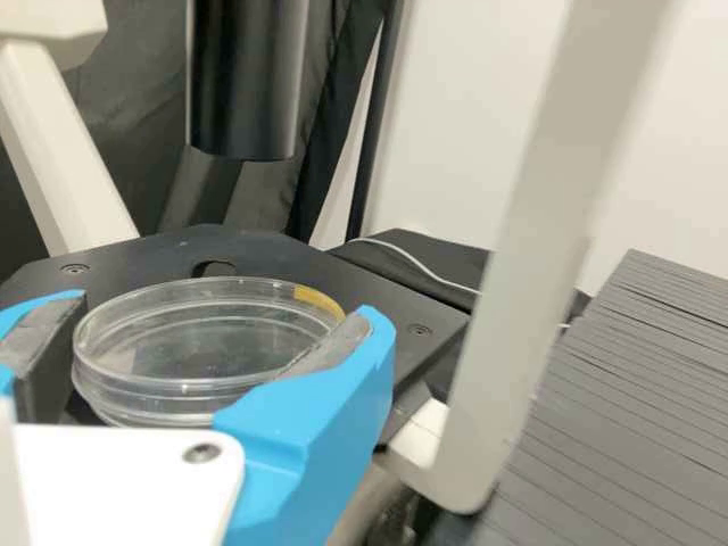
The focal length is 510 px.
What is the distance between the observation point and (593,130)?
14.2 cm

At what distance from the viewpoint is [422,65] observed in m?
0.968

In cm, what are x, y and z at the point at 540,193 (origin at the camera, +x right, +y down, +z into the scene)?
(5.3, -2.3, 15.4)

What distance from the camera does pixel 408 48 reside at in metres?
0.974

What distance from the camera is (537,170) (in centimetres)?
15.3

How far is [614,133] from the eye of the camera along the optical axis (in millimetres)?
139

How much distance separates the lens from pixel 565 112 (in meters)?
0.144

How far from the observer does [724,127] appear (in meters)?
0.689

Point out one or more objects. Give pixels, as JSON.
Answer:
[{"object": "microscope stage", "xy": [381, 286]}, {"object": "clear petri dish", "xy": [183, 342]}]

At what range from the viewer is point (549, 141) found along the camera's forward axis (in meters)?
0.149
